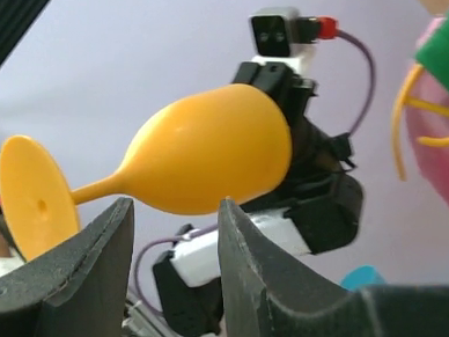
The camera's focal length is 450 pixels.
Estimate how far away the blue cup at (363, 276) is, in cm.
80.3
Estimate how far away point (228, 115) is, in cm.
27.7
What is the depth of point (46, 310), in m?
0.062
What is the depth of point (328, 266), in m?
0.931
